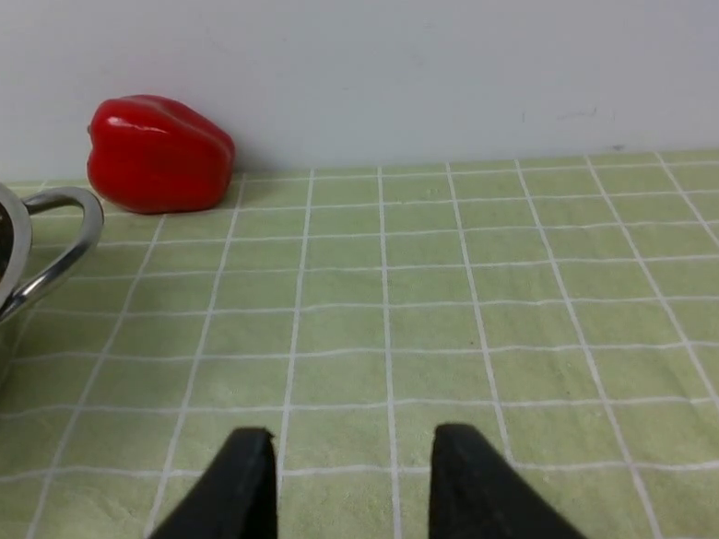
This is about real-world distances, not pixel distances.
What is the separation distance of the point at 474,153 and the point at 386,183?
0.066 meters

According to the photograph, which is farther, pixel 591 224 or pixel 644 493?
pixel 591 224

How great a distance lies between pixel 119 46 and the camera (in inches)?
20.76

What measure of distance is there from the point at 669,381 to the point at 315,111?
11.44 inches

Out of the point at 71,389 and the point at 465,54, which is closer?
the point at 71,389

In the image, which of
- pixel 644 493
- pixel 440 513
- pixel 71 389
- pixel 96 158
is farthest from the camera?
pixel 96 158

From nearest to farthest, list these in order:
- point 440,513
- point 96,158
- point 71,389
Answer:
point 440,513
point 71,389
point 96,158

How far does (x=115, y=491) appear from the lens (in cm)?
32.4

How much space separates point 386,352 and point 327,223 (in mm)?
134

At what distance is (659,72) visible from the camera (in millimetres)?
524

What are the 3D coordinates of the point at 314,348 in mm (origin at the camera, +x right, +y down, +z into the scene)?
(-21, 38, 395)

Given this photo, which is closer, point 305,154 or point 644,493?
point 644,493

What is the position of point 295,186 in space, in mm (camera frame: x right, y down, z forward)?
(-42, -54, 545)

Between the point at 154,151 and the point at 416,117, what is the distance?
0.170m

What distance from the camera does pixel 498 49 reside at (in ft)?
1.701

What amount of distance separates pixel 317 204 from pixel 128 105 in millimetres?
129

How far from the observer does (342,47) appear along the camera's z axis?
52.1 centimetres

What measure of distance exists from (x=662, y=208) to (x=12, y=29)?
1.346 feet

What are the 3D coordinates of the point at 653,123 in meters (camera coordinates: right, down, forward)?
(0.187, -0.094, 0.544)

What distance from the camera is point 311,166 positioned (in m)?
0.571

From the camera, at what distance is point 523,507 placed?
3.60 inches

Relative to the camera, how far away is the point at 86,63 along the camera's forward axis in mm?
535

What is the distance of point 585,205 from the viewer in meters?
0.494
